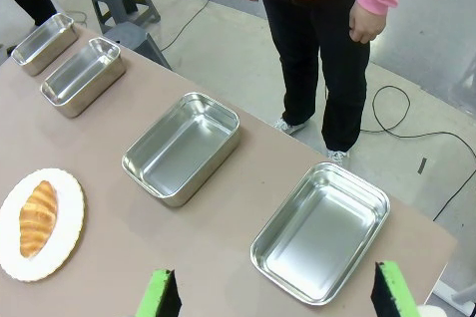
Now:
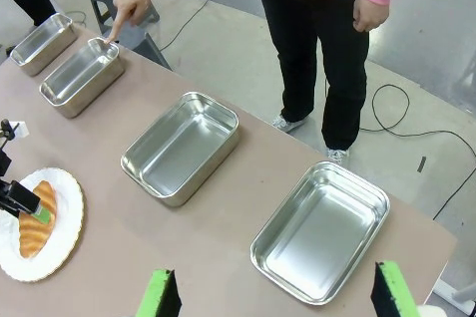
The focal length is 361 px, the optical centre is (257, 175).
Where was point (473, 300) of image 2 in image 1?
[473, 301]
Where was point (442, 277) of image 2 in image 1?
[442, 278]
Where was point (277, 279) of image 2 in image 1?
[277, 280]
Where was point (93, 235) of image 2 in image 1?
[93, 235]
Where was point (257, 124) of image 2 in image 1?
[258, 124]
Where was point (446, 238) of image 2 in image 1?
[446, 239]
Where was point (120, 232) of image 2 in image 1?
[120, 232]
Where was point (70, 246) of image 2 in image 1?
[70, 246]
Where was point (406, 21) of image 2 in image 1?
[407, 22]
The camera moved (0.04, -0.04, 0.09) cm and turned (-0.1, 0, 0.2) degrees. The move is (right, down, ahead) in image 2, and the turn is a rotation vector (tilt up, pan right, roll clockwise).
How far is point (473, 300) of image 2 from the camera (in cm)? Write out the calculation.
In image 1: (473, 301)
Lens distortion: too large to triangulate
Estimated depth ≈ 116.8 cm
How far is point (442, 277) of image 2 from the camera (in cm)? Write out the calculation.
In image 1: (442, 278)
Lens distortion: too large to triangulate
Estimated depth ≈ 126.0 cm
